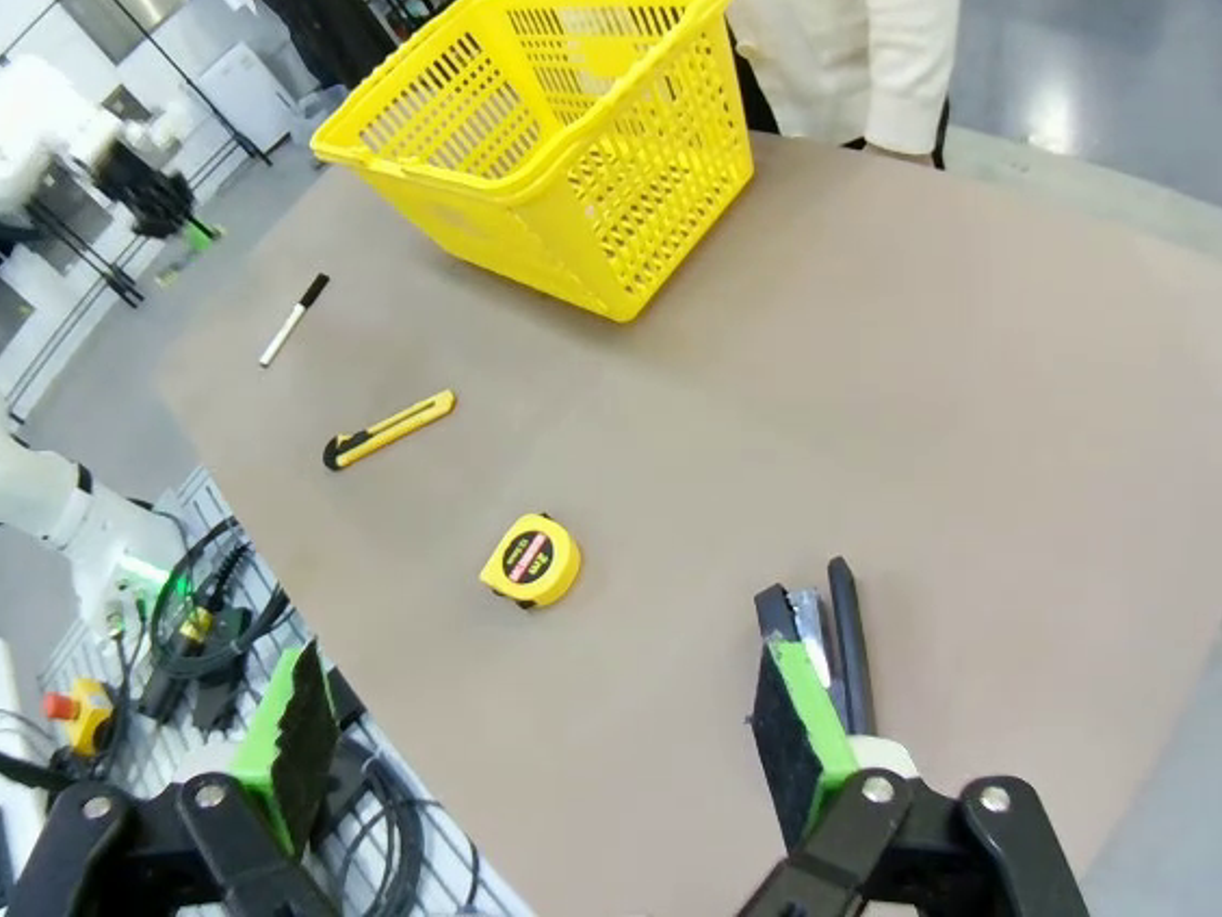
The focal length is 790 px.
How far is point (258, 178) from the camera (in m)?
4.016
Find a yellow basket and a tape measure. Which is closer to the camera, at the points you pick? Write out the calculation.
Yellow basket: at (501, 113), depth ≈ 80.0 cm
Tape measure: at (536, 564), depth ≈ 51.5 cm
Comparison: 51.5 < 80.0
Closer to the camera: tape measure
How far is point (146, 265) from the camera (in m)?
4.231
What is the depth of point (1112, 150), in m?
1.437
